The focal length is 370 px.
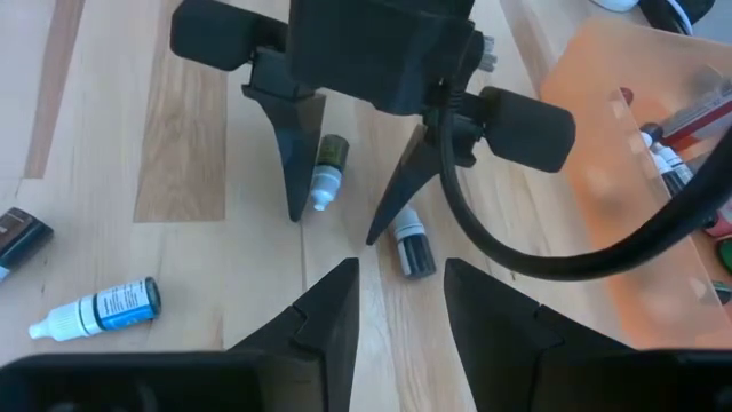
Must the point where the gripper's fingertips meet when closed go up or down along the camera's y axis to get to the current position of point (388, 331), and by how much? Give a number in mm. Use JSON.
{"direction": "down", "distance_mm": 51}

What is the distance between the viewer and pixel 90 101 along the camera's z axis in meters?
0.22

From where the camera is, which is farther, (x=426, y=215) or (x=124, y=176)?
(x=426, y=215)

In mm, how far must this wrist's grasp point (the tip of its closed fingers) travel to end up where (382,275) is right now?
116

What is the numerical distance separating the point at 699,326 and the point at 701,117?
217 mm

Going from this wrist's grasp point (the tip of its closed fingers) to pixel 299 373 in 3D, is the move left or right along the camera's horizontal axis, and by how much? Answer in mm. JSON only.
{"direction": "left", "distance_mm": 19}

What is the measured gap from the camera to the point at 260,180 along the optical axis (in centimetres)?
22.7

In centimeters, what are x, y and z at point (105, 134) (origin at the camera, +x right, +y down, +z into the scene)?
(-15.1, -4.2, 21.2)

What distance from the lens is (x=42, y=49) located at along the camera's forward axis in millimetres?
223

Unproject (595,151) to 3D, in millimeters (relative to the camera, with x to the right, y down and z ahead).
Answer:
(171, -42, 276)

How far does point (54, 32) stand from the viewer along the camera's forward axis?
0.23m

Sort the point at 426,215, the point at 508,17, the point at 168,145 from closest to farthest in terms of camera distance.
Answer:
the point at 168,145
the point at 426,215
the point at 508,17

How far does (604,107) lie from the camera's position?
26.8 centimetres

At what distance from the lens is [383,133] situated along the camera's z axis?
0.27 meters

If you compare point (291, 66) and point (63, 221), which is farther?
point (63, 221)

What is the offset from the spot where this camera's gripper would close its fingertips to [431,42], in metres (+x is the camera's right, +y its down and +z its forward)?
(0.008, -0.067, 0.000)

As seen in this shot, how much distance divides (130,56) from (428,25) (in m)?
0.22

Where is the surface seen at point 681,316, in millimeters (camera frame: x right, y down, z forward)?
(184, 63, 216)

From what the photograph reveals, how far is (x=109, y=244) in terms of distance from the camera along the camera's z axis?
18.9 cm

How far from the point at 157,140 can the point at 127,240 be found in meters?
0.06

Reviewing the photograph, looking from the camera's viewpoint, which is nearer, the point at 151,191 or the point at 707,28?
the point at 151,191

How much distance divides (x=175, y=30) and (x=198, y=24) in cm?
1.1

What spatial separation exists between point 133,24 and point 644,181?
353 millimetres

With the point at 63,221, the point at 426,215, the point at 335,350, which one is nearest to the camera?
the point at 335,350

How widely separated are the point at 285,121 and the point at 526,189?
7.67 inches

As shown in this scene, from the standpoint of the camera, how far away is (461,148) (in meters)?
0.17

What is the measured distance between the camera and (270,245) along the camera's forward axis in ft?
0.70
